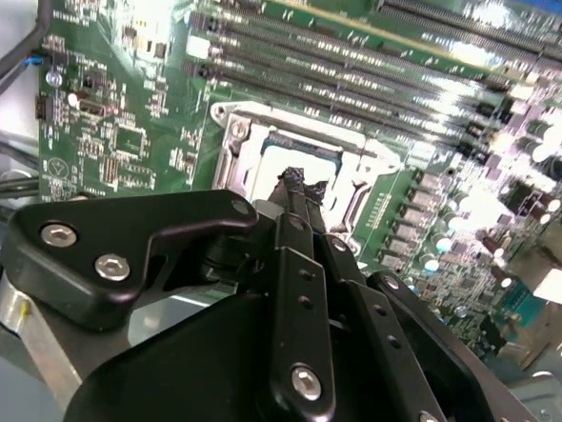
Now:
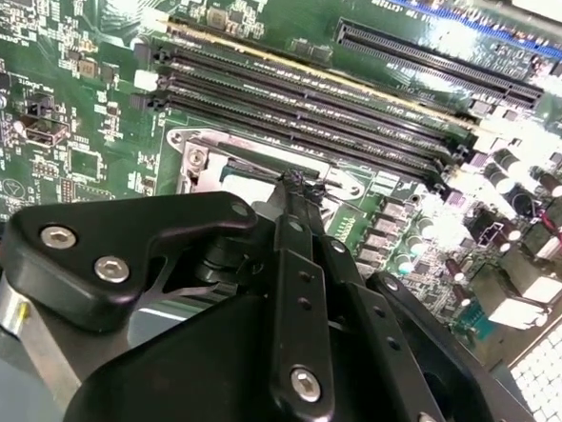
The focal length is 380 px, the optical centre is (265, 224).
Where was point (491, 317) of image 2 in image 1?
[536, 292]
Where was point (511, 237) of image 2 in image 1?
[550, 208]
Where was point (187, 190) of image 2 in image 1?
[227, 164]
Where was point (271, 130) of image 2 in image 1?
[312, 100]
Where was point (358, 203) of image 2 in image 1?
[394, 177]
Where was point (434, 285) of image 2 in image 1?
[472, 267]
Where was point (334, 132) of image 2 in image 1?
[372, 103]
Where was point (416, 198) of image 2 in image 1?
[452, 171]
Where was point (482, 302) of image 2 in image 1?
[525, 281]
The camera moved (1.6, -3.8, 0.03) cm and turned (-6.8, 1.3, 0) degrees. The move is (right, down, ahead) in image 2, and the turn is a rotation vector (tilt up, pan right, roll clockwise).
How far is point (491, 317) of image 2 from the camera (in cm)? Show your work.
In image 1: (536, 292)
Lens distortion: small
With the camera's turn undone = (536, 292) rotated by (6.8, -1.3, 0) degrees = (520, 246)
Parallax in y = 246 - 317 = -71 px
Pixels from centre = 246 - 224 = 22 px
Depth = (focal length * move down - pixels from centre * move ahead) / parallax = (380 * (-3.8) - 22 * 0.03) / (-71) = (-1444 - 0.66) / (-71) = -1444.66 / (-71) = 20.3 cm
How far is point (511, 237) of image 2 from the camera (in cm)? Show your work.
In image 1: (550, 208)
Lens distortion: small
With the camera's turn undone = (550, 208) rotated by (6.8, -1.3, 0) degrees = (540, 163)
Parallax in y = 163 - 237 = -74 px
Pixels from centre = 163 - 224 = -61 px
Depth = (focal length * move down - pixels from centre * move ahead) / parallax = (380 * (-3.8) - (-61) * 0.03) / (-74) = (-1444 - (-1.83)) / (-74) = -1442.17 / (-74) = 19.5 cm
